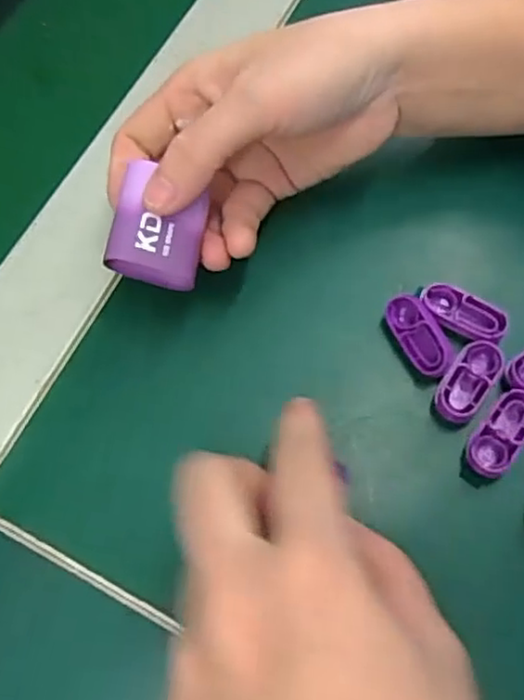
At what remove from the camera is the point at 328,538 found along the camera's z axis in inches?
7.09

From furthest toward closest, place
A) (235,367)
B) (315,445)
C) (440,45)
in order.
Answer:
1. (235,367)
2. (440,45)
3. (315,445)

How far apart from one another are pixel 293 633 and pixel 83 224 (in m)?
0.195

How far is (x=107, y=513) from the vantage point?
0.825 ft

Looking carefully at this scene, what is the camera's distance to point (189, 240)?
0.243 metres

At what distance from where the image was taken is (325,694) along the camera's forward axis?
161 millimetres

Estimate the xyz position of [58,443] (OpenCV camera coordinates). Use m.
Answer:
(-0.078, 0.034, 0.260)

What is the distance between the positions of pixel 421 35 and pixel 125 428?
185mm

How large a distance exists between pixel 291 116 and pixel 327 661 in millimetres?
163

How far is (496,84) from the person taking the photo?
0.828 feet

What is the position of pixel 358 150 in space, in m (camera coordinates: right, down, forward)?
(0.038, -0.080, 0.259)

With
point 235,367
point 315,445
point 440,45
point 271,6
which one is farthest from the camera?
point 271,6

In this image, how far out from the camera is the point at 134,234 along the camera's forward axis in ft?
0.773

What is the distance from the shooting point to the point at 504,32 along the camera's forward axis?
0.790 feet

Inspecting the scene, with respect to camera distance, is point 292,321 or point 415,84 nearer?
point 415,84

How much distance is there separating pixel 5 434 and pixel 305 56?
7.07 inches

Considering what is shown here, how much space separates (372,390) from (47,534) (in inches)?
5.17

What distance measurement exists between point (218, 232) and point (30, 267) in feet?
0.284

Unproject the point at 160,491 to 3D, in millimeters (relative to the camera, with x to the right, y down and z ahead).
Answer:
(-38, 50, 256)

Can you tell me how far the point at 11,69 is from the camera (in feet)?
1.119

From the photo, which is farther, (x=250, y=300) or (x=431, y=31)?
(x=250, y=300)

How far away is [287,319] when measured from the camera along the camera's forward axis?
0.277 metres
